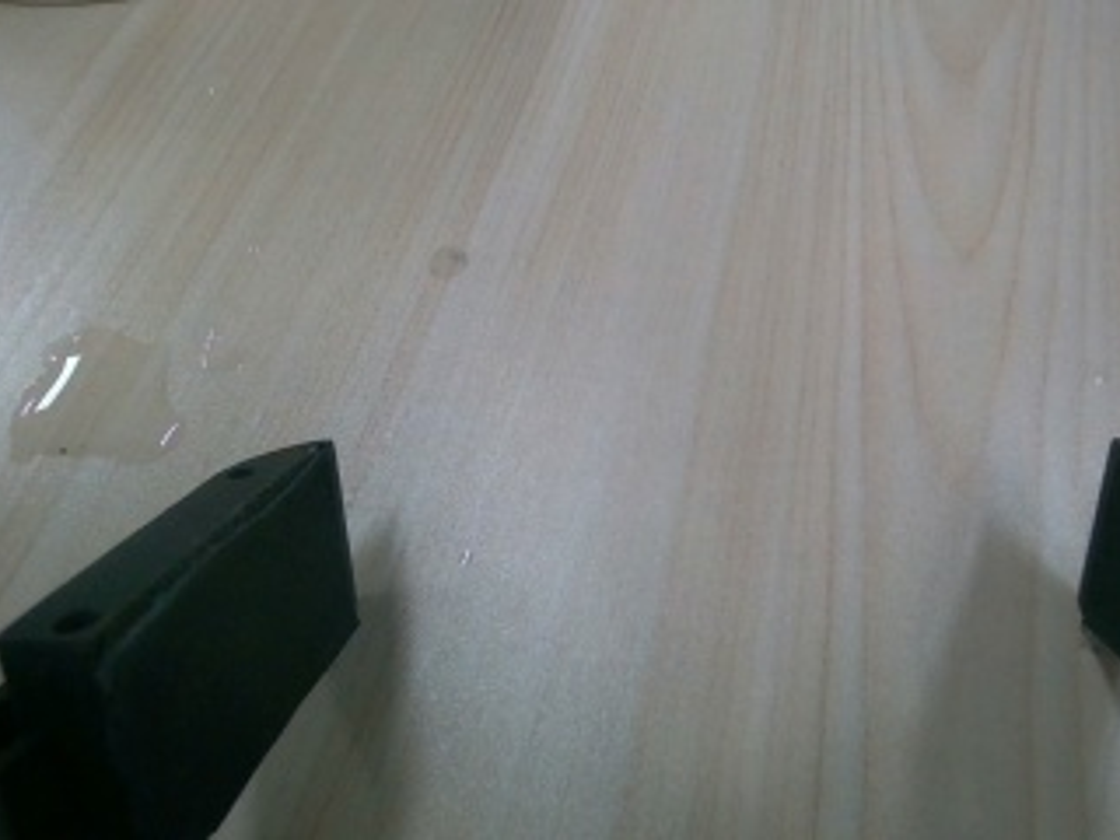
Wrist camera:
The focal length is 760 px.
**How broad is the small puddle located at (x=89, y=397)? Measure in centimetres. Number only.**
2.0

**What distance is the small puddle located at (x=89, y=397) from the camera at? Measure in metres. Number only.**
0.109

